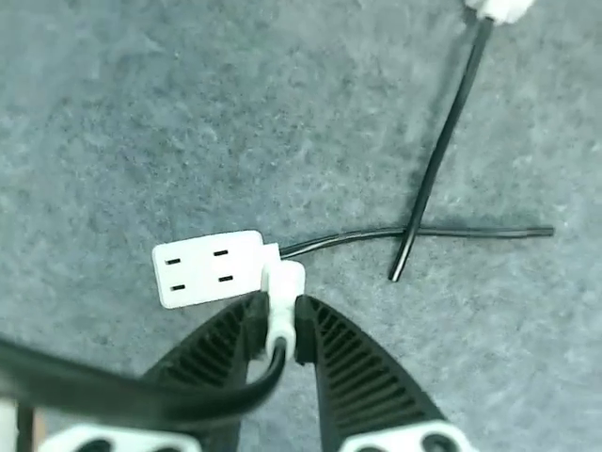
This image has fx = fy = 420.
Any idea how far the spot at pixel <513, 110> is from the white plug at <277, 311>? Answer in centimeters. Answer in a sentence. The distance separating the spot at pixel <513, 110> and the white plug at <277, 311> is roughly 15.5 cm.
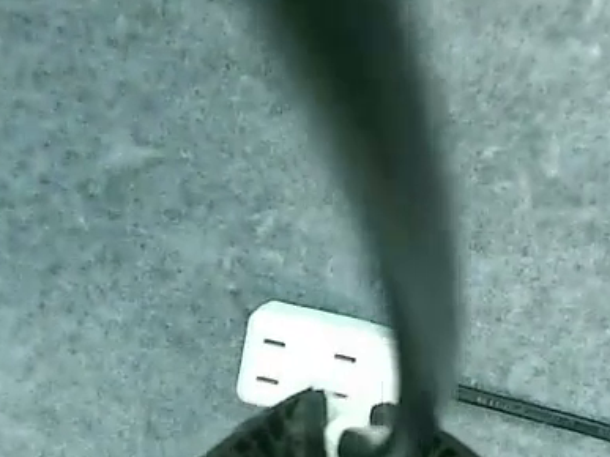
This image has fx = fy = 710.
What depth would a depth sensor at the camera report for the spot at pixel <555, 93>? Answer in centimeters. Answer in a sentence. In this image, the depth of the spot at pixel <555, 93> is roughly 20.6 cm.
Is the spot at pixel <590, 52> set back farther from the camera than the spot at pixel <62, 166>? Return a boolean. false
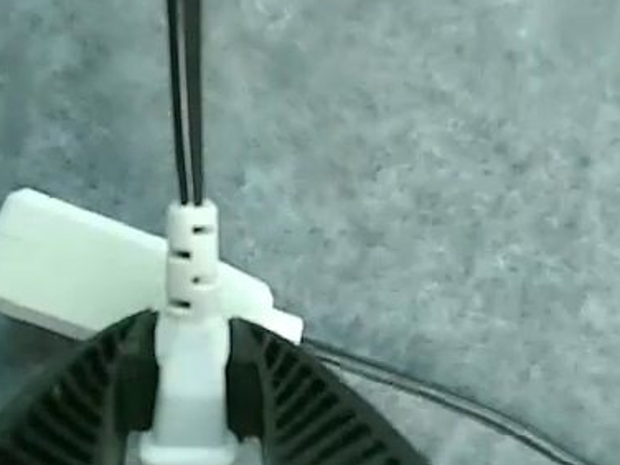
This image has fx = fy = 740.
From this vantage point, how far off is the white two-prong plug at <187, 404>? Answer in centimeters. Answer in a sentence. The picture puts the white two-prong plug at <187, 404> at a depth of 11.5 cm.
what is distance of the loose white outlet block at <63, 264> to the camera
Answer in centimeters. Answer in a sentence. The scene depth at the loose white outlet block at <63, 264> is 14.1 cm.
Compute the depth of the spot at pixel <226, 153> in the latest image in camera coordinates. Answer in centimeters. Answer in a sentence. The distance between the lens and the spot at pixel <226, 153> in the latest image is 15.3 cm.
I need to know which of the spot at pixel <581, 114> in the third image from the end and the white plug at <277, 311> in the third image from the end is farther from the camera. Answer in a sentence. Out of the spot at pixel <581, 114> in the third image from the end and the white plug at <277, 311> in the third image from the end, the one further from the camera is the spot at pixel <581, 114> in the third image from the end.
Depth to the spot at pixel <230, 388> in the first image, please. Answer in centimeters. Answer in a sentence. Measured from the camera, the spot at pixel <230, 388> in the first image is 8.9 cm away.
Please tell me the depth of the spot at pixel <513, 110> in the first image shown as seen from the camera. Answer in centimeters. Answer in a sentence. The distance from the camera to the spot at pixel <513, 110> in the first image shown is 20.4 cm.
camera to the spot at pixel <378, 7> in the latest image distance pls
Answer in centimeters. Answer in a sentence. Along the camera's viewing axis, the spot at pixel <378, 7> in the latest image is 16.4 cm out.
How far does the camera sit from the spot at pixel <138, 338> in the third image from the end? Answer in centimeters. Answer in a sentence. Relative to the camera, the spot at pixel <138, 338> in the third image from the end sits at a depth of 21.0 cm.
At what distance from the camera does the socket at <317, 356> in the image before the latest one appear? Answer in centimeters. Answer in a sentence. The camera's distance to the socket at <317, 356> in the image before the latest one comes out to 22.6 cm.
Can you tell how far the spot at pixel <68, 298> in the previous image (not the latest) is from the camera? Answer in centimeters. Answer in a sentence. The z-distance from the camera to the spot at pixel <68, 298> in the previous image (not the latest) is 25.0 cm.
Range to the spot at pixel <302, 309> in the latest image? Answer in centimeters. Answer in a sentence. Judging by eye, the spot at pixel <302, 309> in the latest image is 15.0 cm from the camera.
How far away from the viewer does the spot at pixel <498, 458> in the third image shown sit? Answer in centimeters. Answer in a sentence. The distance between the lens and the spot at pixel <498, 458> in the third image shown is 15.3 cm.
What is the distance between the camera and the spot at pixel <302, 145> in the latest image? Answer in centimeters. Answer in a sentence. From the lens, the spot at pixel <302, 145> in the latest image is about 15.6 cm away.
